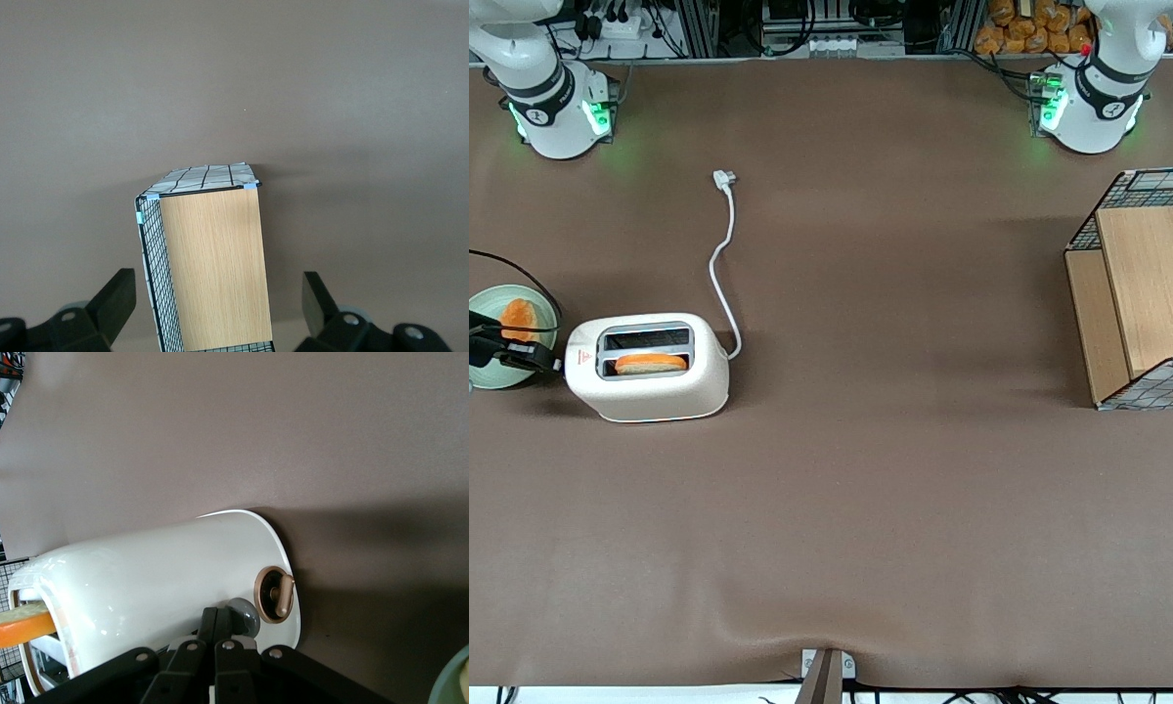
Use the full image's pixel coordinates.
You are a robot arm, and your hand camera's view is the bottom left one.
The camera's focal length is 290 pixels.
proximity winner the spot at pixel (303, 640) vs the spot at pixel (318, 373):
the spot at pixel (318, 373)
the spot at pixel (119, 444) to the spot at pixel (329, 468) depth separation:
20.7 cm
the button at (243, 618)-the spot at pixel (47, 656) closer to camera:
the button at (243, 618)
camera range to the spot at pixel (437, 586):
16.8 cm
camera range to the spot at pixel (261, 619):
18.9 cm
